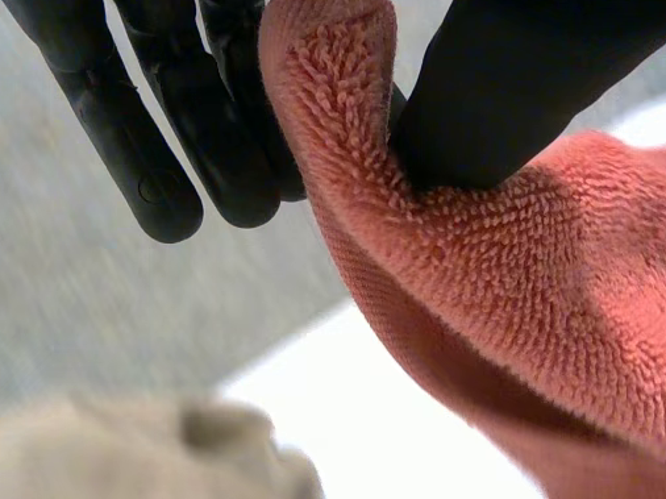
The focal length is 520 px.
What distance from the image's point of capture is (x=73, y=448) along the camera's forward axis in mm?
268

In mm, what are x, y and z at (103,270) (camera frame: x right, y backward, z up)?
(-294, -647, -27)

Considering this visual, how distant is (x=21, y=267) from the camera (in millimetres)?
614

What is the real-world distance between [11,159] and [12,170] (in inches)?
0.50

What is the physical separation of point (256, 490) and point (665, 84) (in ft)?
3.301

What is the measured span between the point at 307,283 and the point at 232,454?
367 millimetres

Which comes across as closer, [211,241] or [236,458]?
[236,458]

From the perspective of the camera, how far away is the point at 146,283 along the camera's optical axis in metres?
0.667

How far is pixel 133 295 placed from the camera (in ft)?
2.175

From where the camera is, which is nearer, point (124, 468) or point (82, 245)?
point (124, 468)

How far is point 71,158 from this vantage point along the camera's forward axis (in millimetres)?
621

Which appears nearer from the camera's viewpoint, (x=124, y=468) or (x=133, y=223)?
(x=124, y=468)

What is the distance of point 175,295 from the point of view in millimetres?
682

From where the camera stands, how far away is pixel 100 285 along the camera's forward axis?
2.124 ft

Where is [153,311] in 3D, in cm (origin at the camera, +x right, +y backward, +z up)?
(-23.7, -67.4, -8.2)

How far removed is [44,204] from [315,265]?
0.363m

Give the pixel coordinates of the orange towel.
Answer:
(517, 295)

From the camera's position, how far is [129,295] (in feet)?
2.169

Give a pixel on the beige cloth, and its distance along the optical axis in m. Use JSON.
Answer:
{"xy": [108, 478], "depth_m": 0.269}
